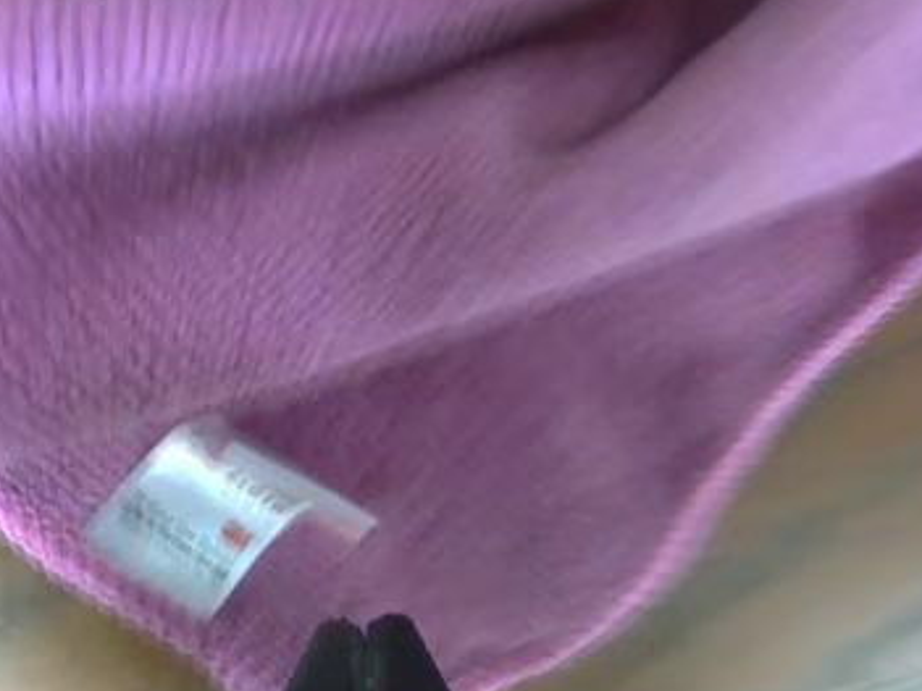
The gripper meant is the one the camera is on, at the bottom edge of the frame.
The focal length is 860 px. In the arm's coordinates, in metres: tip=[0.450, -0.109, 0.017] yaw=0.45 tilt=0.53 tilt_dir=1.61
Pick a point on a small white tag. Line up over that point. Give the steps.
Small white tag: at (211, 500)
Spot straight below the gripper: (309, 626)
Error right in the image ≈ -0.015 m
Error up in the image ≈ 0.018 m
Image right, in the arm's axes = (cos(yaw), sin(yaw)) = (cos(0.45), sin(0.45)) = (0.900, 0.435)
Image up, in the arm's axes = (-sin(yaw), cos(yaw)) = (-0.435, 0.900)
Move = error right · image right + error up · image up = -0.015 · (0.900, 0.435) + 0.018 · (-0.435, 0.900) = (-0.021, 0.010) m
Target = tip + move = (0.450, -0.109) + (-0.021, 0.010) = (0.429, -0.099) m
Distance to move = √((-0.021)² + 0.010²) = 0.023 m
Lined up before moving (within 0.02 m)? 0.023 ≥ 0.02, so no
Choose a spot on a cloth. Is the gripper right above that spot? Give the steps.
Cloth: at (461, 187)
Spot straight below the gripper: (309, 626)
Error right in the image ≈ 0.017 m
Error up in the image ≈ 0.060 m
Image right, in the arm's axes = (cos(yaw), sin(yaw)) = (cos(0.45), sin(0.45)) = (0.900, 0.435)
Image up, in the arm's axes = (-sin(yaw), cos(yaw)) = (-0.435, 0.900)
Move = error right · image right + error up · image up = 0.017 · (0.900, 0.435) + 0.060 · (-0.435, 0.900) = (-0.011, 0.061) m
Target = tip + move = (0.450, -0.109) + (-0.011, 0.061) = (0.439, -0.048) m
Distance to move = √((-0.011)² + 0.061²) = 0.062 m
Lined up (within 0.02 m)? 0.062 ≥ 0.02, so no
